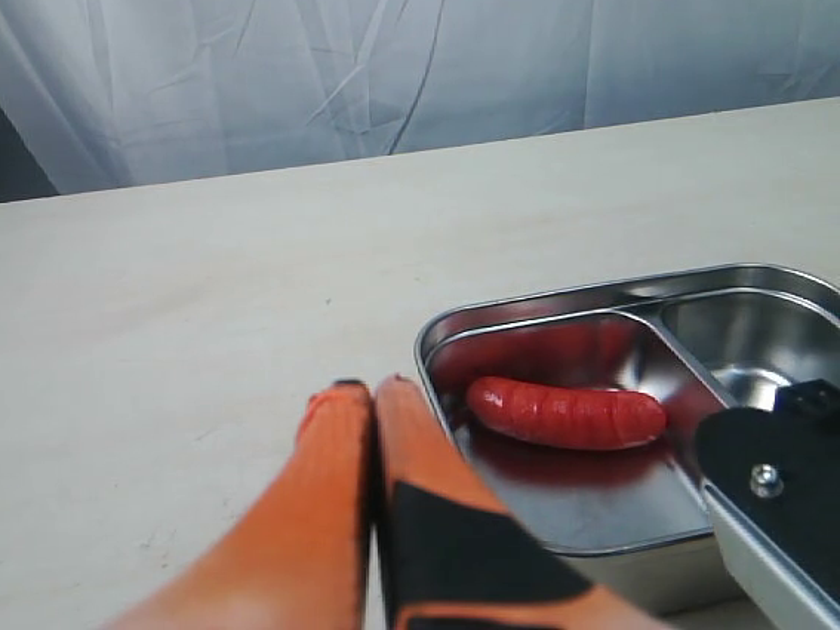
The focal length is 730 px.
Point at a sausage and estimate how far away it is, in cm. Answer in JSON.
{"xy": [571, 418], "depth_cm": 34.9}
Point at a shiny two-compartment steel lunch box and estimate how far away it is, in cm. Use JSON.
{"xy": [702, 340], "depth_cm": 39.4}
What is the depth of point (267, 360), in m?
0.436
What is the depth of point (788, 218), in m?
0.557
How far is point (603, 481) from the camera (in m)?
0.345
